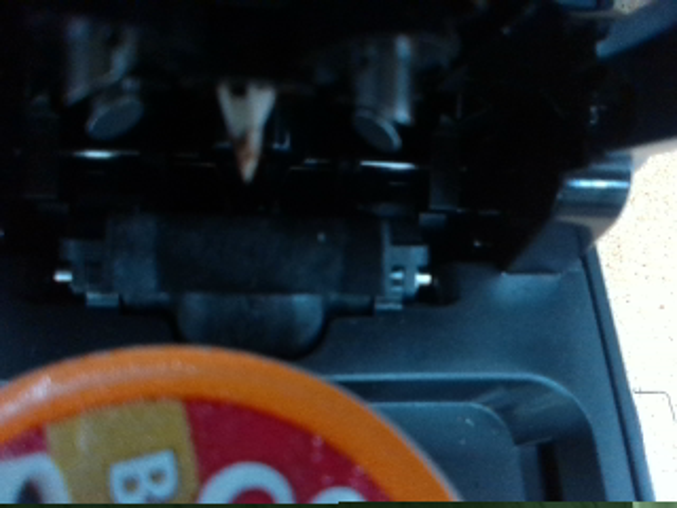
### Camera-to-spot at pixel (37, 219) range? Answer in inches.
4.2 in

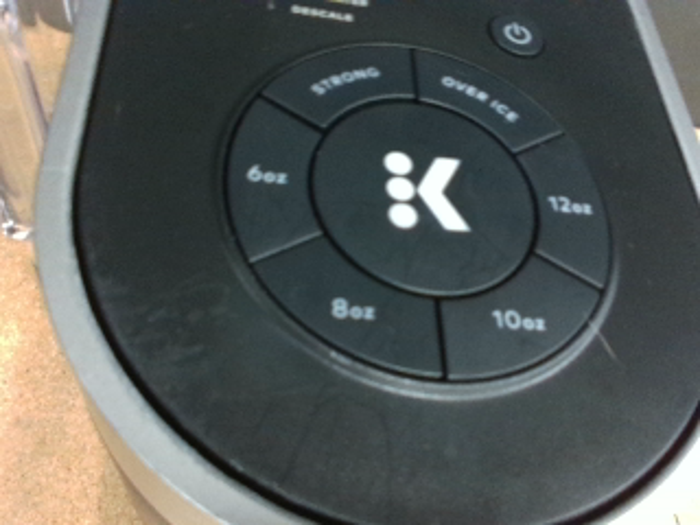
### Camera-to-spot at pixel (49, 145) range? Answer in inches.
4.0 in

